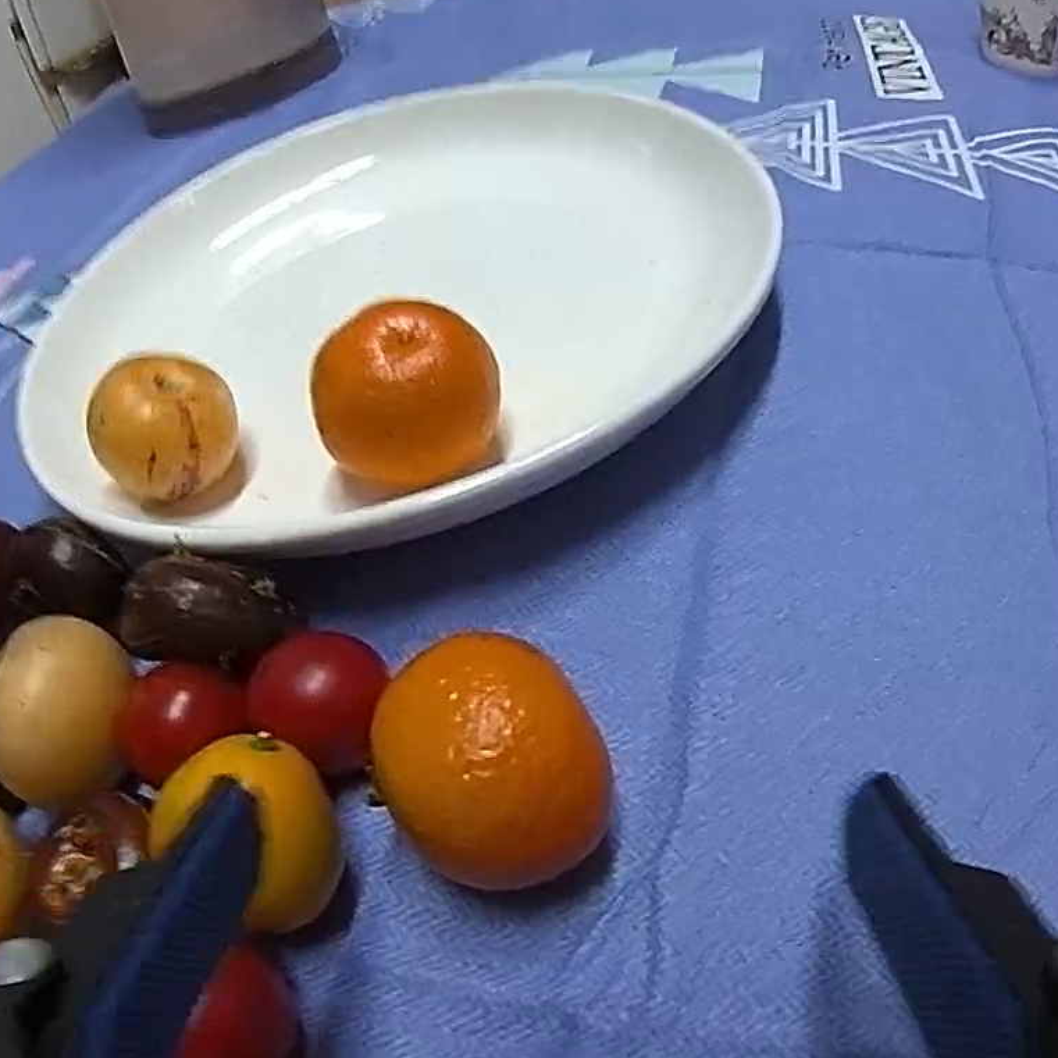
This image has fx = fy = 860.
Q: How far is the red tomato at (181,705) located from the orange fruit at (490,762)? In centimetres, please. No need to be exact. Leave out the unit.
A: 7
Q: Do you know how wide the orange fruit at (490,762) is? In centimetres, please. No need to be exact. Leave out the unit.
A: 4
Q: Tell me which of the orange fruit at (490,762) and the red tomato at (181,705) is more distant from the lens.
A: red tomato
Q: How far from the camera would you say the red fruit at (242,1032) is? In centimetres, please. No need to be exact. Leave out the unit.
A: 12
